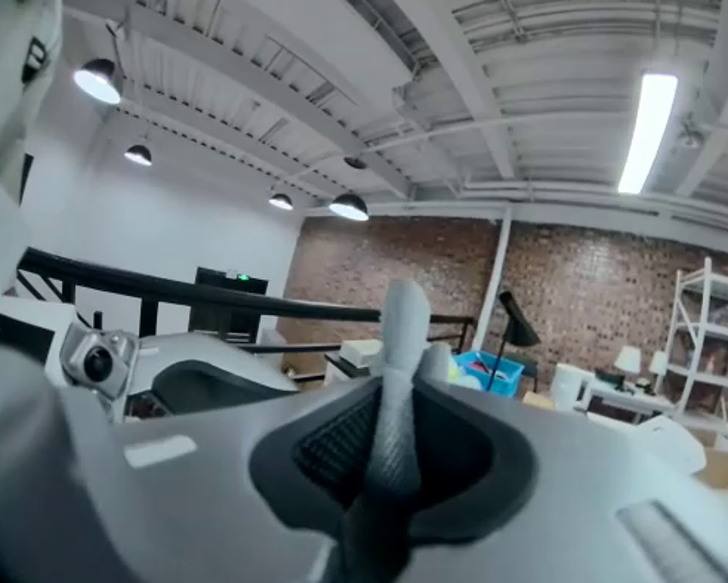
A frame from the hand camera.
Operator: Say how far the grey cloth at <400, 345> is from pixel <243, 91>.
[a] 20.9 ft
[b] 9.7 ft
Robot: b
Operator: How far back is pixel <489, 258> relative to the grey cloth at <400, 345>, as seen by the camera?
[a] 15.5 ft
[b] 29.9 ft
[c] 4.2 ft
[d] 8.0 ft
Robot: d
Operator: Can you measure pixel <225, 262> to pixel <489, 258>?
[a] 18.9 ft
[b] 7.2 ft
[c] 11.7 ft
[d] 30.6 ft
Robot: a
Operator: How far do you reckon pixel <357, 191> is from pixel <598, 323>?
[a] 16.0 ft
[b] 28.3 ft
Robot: a
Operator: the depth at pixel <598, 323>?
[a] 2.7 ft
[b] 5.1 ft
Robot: b
